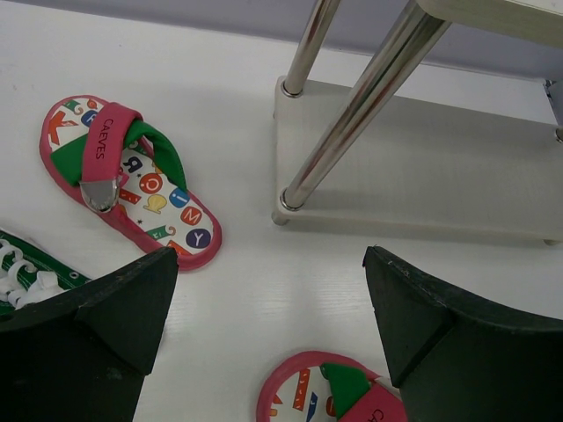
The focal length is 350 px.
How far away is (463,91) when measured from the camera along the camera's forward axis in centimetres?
63.8

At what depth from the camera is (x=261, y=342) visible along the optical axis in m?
0.403

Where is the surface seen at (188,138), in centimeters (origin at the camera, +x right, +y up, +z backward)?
(-12.9, 10.5, -46.5)

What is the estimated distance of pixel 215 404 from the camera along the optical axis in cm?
36.9

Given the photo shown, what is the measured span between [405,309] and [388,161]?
0.382 m

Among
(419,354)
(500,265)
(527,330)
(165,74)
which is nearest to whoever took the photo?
(527,330)

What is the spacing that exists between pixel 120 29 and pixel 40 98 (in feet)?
0.511

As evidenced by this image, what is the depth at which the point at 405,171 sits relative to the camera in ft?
1.507

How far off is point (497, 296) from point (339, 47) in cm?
47.5

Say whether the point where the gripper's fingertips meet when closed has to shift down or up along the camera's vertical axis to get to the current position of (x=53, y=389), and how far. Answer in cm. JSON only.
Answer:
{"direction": "down", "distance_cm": 2.0}

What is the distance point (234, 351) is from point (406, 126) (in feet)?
1.238

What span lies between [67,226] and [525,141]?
662mm

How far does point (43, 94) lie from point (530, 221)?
2.231 feet

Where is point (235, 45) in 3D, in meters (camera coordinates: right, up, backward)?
(-0.077, 0.269, -0.540)

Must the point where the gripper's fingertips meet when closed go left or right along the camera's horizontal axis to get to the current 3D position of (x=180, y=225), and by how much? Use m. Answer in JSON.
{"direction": "left", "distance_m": 0.110}

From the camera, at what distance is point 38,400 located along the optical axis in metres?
0.069

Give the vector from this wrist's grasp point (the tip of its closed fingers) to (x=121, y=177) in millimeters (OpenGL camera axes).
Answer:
(-162, 56, -205)

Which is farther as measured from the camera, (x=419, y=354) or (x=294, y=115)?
(x=294, y=115)

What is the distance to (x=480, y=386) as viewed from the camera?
66 mm

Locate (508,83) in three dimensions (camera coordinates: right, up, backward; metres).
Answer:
(0.451, 0.266, -0.683)

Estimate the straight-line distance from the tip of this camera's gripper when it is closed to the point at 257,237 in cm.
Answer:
29.6

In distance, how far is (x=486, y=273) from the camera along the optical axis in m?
0.514

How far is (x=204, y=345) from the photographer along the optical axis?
0.386 meters

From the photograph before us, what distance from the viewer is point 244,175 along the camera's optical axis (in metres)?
0.468

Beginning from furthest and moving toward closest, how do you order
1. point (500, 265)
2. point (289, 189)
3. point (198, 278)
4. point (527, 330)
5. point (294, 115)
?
point (500, 265)
point (294, 115)
point (198, 278)
point (289, 189)
point (527, 330)

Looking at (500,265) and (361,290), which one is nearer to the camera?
(361,290)

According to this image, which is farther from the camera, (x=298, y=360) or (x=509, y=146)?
(x=509, y=146)
